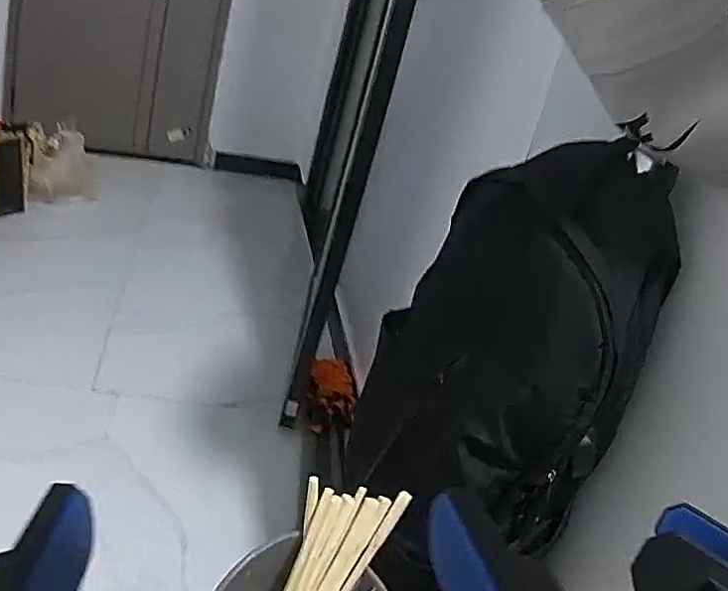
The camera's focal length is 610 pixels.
(1) Report the depth value at the black backpack at column 528, row 315. Answer in a sentence.
Solution: Measured from the camera, the black backpack at column 528, row 315 is 441 millimetres away.
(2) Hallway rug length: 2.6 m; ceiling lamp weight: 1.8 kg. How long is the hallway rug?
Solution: 2.6 m
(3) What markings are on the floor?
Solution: Thin grey vein-like lines
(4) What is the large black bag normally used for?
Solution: Carrying belongings
(5) Calculate the distance from the black backpack at column 528, row 315 to the point at column 323, row 449. Answer in a sentence.
Solution: Taking depth into account, the black backpack at column 528, row 315 and the point at column 323, row 449 are 753 millimetres apart.
(6) depth of the point at column 137, row 108
Answer in a sentence.
Solution: In camera coordinates, the point at column 137, row 108 has a depth of 2219 millimetres.
(7) Determine whether the point at column 35, row 306 is located at a distance greater than 2400 millimetres from the camera. Return a boolean.
Solution: False
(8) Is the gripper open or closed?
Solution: The gripper is open.
